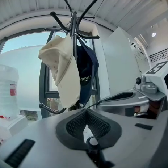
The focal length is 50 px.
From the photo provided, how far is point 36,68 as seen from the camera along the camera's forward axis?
0.726m

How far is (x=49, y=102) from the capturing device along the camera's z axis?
0.786 m

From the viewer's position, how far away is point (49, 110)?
0.171 metres

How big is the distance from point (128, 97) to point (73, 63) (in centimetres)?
14.9

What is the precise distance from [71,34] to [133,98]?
11.82 inches

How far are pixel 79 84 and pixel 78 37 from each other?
0.748ft

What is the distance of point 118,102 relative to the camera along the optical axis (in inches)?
3.51

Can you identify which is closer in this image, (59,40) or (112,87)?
(59,40)

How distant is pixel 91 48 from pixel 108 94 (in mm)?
987

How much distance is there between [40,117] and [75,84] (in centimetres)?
100.9

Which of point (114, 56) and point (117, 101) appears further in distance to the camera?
point (114, 56)

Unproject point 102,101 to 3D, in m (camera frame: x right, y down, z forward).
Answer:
(0.042, 0.040, 0.119)

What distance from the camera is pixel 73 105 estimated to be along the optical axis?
0.135 meters

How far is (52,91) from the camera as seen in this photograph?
2.473 ft

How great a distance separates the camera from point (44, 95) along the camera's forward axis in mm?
686

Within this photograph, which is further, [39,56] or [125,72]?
[125,72]

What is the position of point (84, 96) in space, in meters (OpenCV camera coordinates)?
(0.002, 0.044, 0.188)

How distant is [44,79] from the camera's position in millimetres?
731

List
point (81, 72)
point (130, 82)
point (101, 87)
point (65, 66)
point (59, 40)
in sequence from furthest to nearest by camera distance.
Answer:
point (101, 87) > point (130, 82) > point (81, 72) > point (59, 40) > point (65, 66)

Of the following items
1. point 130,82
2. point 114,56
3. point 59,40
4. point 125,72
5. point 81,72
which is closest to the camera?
point 59,40

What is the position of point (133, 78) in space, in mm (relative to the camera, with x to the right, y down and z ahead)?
(453, -53, 399)

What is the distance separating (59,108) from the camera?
0.838 m

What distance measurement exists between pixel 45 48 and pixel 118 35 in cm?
79.2
